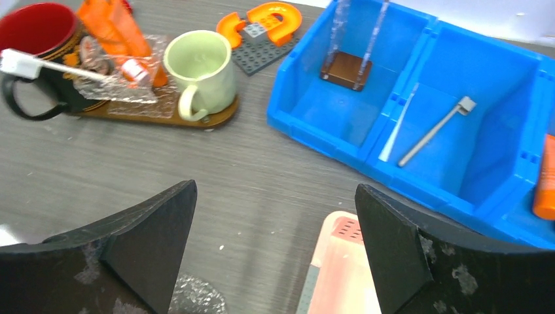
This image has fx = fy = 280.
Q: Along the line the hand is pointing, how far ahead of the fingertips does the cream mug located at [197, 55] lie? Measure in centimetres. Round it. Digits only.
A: 30
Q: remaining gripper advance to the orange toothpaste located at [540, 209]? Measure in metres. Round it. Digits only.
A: 0.10
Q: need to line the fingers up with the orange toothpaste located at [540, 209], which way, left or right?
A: right
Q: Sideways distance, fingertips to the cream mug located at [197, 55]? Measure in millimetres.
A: 118 left
